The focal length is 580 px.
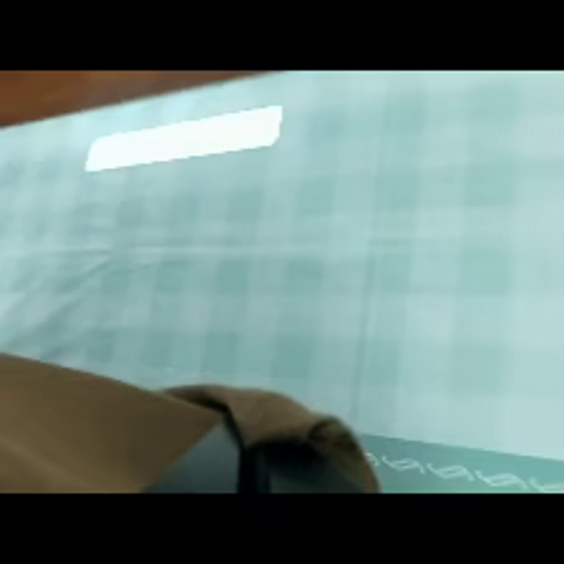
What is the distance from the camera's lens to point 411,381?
1.515ft

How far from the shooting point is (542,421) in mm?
408

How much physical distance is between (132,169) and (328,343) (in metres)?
0.336

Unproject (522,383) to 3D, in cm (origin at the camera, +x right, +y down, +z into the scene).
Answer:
(20.2, 5.2, 42.2)

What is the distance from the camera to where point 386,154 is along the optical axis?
0.529m

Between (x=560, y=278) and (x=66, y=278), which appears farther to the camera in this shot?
(x=66, y=278)

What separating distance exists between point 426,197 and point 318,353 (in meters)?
0.165

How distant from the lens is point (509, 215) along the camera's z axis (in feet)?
1.517

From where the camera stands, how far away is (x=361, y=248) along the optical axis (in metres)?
0.516

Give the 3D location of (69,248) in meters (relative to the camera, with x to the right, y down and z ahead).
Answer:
(-0.214, -0.080, 0.704)

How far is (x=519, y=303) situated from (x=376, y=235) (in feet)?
0.437

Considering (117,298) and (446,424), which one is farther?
(117,298)

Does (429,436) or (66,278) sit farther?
(66,278)

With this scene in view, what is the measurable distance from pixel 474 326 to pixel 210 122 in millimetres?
367

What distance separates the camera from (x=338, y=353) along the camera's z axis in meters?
0.500

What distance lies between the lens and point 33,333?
2.280 feet

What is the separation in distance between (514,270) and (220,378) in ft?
0.890

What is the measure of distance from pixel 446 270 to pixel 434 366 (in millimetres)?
80

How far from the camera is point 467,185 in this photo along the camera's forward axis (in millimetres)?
486

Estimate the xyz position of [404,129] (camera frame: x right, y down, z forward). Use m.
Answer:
(0.145, -0.167, 0.526)

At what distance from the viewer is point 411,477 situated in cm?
44.2
